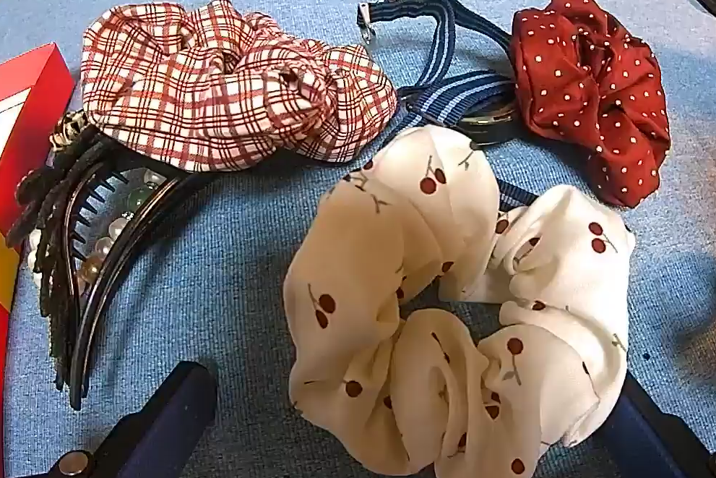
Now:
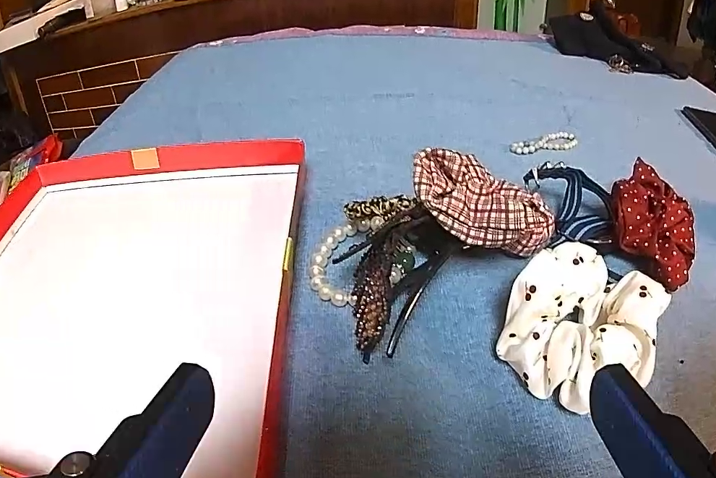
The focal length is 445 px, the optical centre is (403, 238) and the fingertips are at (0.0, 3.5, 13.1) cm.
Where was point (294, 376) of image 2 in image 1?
[10, 418]
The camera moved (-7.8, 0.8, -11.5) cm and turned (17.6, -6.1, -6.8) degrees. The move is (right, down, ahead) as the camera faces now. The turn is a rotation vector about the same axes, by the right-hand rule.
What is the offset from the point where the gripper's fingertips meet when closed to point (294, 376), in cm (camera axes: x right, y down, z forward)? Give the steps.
In image 1: (10, 418)
Lens distortion: too large to triangulate
Estimated depth ≈ 20.3 cm
Right of the camera ≈ -5.3 cm
Down from the camera ≈ 6.6 cm
From the fingertips = (right, down, depth) − fingertips = (-5.3, 6.6, 20.3) − (0.0, 3.5, 13.1) = (-5.3, 3.1, 7.2) cm
Is that point where the fingertips would close? no
